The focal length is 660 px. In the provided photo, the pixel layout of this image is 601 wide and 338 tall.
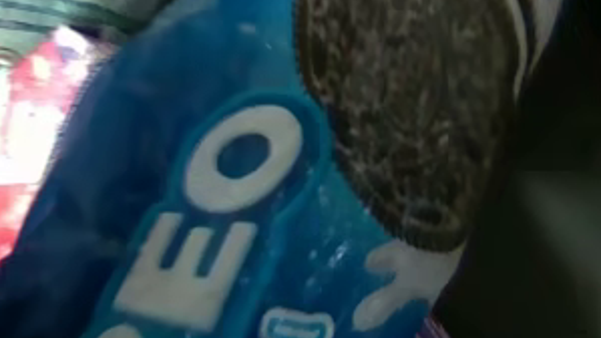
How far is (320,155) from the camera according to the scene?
0.086 meters

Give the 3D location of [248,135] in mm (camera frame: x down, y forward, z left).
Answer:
(-4, 85, 7)

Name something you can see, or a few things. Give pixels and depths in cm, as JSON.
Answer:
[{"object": "Oreo pack", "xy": [212, 248], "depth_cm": 8.2}]

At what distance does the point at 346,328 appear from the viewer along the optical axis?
85 mm

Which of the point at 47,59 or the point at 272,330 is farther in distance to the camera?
the point at 47,59

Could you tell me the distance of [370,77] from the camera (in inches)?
3.55

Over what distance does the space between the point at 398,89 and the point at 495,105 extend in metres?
0.016

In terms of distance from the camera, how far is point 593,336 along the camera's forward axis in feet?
0.438

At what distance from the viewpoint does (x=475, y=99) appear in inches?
3.80

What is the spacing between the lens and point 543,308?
0.440 feet

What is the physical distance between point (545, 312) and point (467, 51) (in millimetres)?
62

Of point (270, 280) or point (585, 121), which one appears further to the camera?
point (585, 121)

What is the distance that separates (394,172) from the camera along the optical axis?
0.294ft

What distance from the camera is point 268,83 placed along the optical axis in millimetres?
87

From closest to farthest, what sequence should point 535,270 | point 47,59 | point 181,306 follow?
point 181,306, point 47,59, point 535,270

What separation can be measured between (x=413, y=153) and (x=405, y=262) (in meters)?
0.014

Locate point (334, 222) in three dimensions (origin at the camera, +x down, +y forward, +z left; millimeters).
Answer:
(7, 85, -4)

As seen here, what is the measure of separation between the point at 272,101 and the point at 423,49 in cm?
2.3
